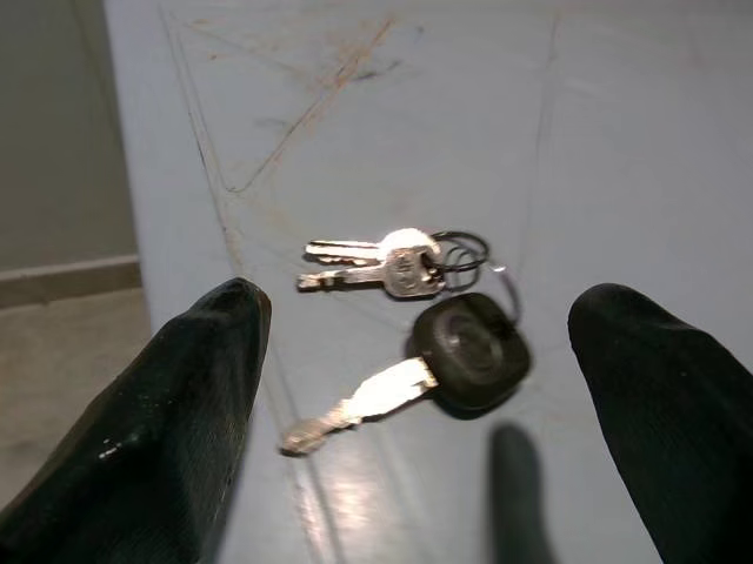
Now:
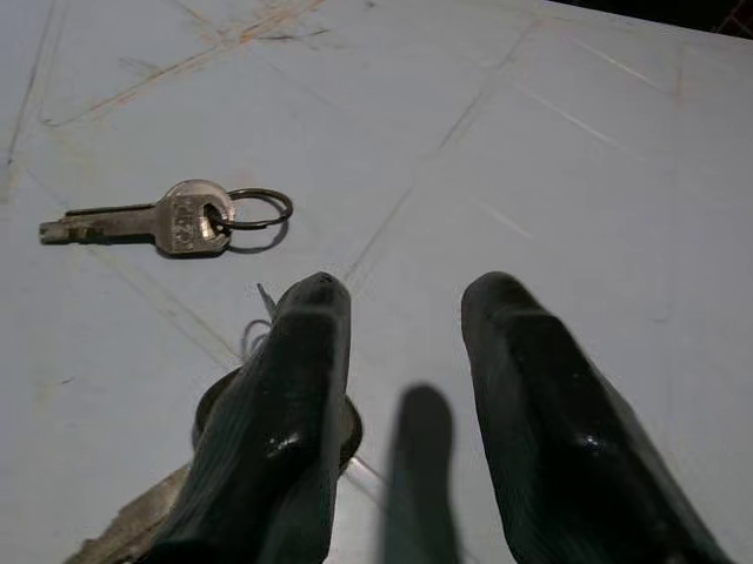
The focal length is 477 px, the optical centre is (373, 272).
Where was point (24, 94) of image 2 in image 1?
[205, 170]
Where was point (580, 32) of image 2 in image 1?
[595, 19]
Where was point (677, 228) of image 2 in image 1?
[744, 186]
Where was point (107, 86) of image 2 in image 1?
[260, 148]
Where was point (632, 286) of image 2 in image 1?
[731, 243]
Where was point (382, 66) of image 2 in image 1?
[457, 85]
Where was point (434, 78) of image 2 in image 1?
[502, 88]
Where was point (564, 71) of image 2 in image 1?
[598, 59]
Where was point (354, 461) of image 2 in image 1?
hidden
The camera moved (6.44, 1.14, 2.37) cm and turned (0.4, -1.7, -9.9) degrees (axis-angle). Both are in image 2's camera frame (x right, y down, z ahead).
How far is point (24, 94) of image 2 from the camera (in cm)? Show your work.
Match in image 1: (205, 170)
Lens distortion: small
Without the rotation = (205, 170) rotated by (-0.4, 1.7, 9.9) degrees = (240, 149)
Disparity in x = 240 − 24 = 216 px
Pixels from centre = 240 − 373 = -133 px
Depth = (focal length × move right − pixels from centre × move ahead) ÷ disparity = (477 × 6.44 − (-133) × 2.37) ÷ 216 = (3071.88 − (-315.21)) ÷ 216 = 3387.09 ÷ 216 = 15.7 cm
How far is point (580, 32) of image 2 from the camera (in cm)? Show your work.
Match in image 1: (595, 19)
Lens distortion: small
Without the rotation = (595, 19) rotated by (-0.4, 1.7, 9.9) degrees = (652, 63)
Disparity in x = 652 − 580 = 72 px
Pixels from centre = 652 − 373 = 279 px
Depth = (focal length × move right − pixels from centre × move ahead) ÷ disparity = (477 × 6.44 − 279 × 2.37) ÷ 72 = (3071.88 − 661.23) ÷ 72 = 2410.65 ÷ 72 = 33.5 cm
